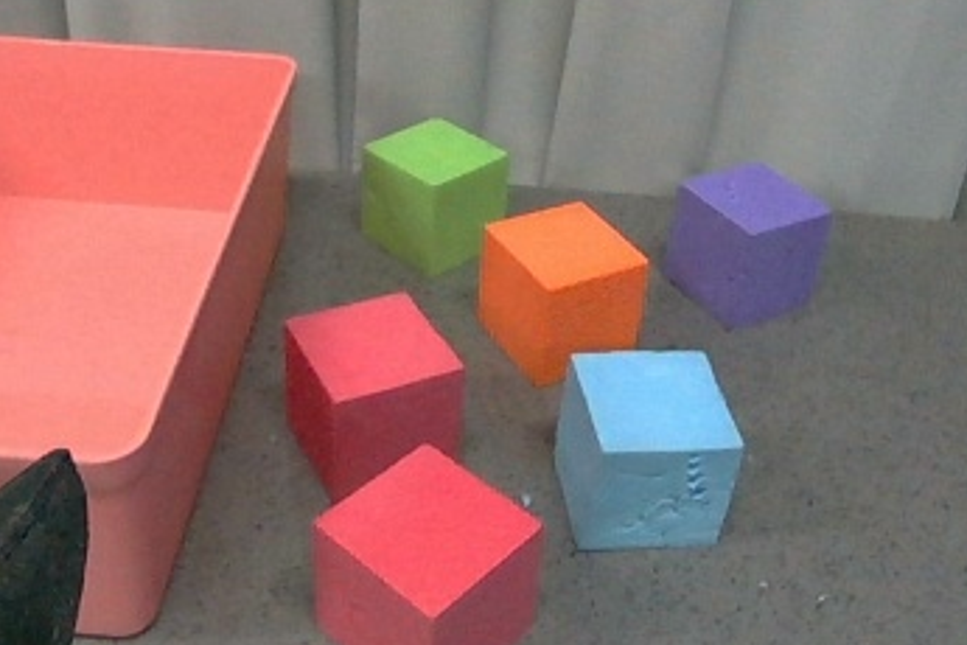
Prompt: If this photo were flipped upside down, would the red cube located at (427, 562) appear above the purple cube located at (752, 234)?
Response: yes

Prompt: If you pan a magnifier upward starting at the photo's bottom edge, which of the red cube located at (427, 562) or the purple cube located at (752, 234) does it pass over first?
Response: the red cube

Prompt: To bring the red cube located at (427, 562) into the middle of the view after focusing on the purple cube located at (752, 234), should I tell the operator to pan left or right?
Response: left

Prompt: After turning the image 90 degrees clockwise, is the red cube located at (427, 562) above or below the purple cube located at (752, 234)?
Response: above

